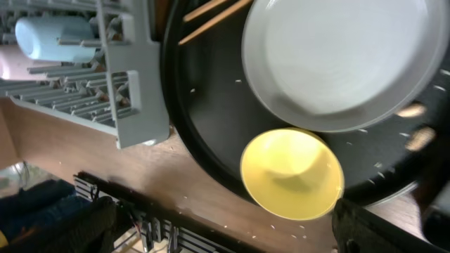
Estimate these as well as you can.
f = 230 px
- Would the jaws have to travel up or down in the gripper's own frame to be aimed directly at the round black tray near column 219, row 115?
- Down.
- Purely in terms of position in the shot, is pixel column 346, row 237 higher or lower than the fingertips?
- Lower.
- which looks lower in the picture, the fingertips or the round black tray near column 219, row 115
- The fingertips.
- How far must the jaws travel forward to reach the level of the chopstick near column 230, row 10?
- 25.4cm.
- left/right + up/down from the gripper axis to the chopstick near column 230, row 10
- Right by 0.7cm and up by 8.5cm.
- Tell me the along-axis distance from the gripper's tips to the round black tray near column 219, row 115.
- 25.3cm.
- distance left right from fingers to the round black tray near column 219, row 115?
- Left by 0.7cm.
